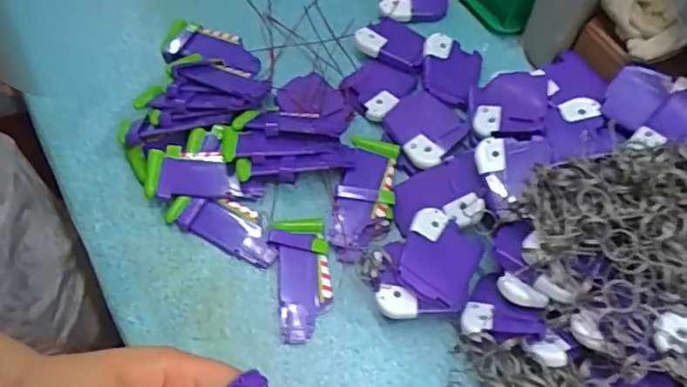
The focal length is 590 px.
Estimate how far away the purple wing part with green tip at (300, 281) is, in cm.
43.0
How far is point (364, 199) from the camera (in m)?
0.445
